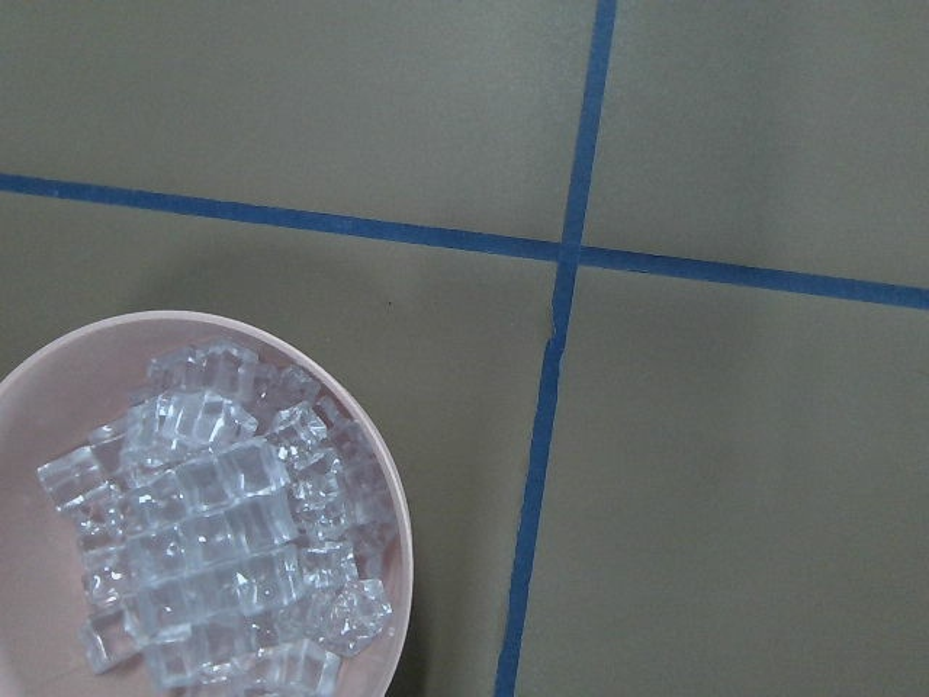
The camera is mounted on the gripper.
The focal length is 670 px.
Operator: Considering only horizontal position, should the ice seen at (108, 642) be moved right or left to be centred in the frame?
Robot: right
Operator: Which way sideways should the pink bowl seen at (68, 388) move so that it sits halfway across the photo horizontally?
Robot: right
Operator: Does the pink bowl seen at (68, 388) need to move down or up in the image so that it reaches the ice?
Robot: down
